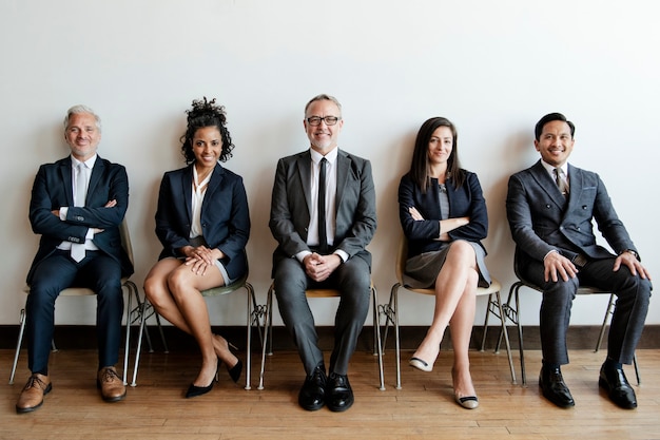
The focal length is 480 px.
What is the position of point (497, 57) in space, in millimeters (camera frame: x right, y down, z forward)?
(1034, -1005, 2992)

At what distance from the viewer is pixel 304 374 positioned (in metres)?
2.82

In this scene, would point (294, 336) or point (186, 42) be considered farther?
point (186, 42)

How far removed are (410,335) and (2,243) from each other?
274 centimetres

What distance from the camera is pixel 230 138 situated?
119 inches

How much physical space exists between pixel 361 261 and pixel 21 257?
224 centimetres

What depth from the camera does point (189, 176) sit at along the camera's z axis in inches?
113

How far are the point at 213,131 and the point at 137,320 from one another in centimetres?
134

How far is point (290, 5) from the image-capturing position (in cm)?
294

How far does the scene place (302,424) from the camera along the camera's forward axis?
88.9 inches

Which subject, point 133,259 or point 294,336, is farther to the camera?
point 133,259

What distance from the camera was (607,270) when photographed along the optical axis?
8.66 ft

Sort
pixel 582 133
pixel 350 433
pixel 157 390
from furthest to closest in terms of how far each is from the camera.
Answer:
1. pixel 582 133
2. pixel 157 390
3. pixel 350 433

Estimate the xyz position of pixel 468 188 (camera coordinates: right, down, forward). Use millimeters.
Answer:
(834, -190, 2908)

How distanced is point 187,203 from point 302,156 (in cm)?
73

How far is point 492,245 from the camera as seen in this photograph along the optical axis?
10.3 ft

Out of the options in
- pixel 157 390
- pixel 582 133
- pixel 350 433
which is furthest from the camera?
pixel 582 133

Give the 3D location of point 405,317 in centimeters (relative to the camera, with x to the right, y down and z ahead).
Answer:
(50, 65, 322)

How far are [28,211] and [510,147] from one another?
309cm

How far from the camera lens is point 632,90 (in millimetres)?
3033

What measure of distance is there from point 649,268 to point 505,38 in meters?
1.78

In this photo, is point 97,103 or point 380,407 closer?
point 380,407

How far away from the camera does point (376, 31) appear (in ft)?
9.73
